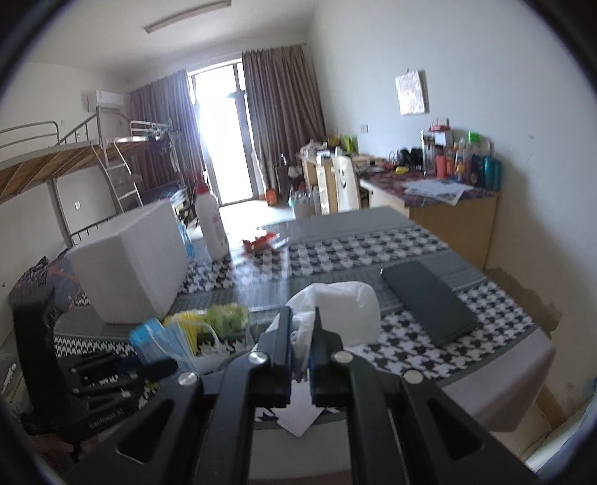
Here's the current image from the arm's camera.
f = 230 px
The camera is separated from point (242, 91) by 305.6 centimetres.
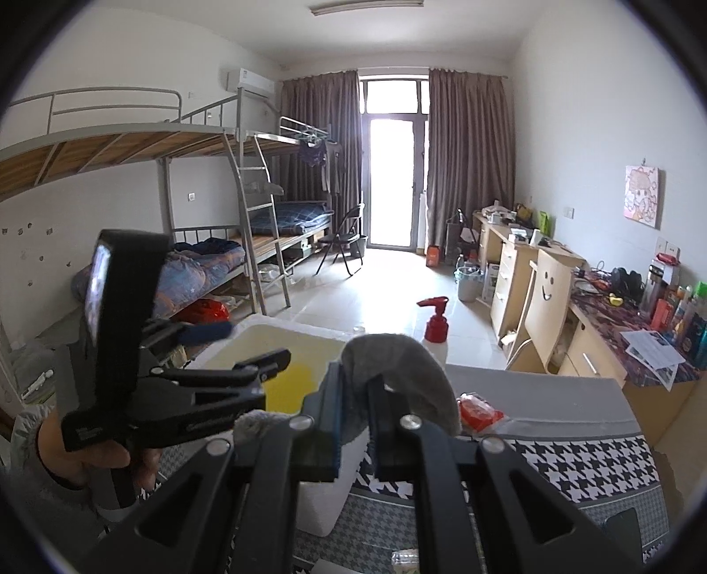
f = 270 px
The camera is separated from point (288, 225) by 293.5 centimetres.
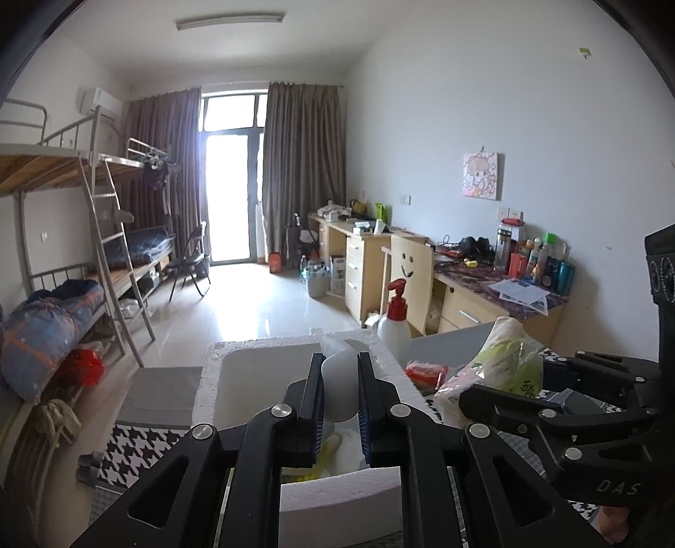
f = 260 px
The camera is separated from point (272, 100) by 278.0 centimetres.
